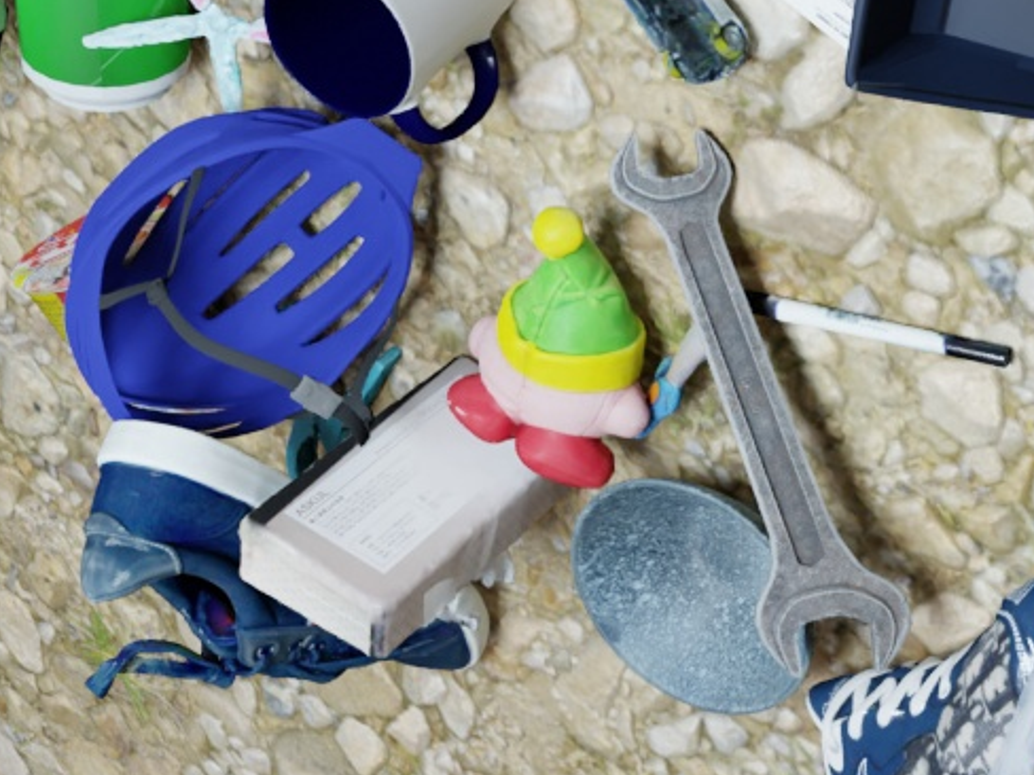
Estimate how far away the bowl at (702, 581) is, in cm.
97.2
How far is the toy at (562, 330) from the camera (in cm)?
93.8
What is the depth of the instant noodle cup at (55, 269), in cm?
112.1
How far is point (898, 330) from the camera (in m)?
0.879
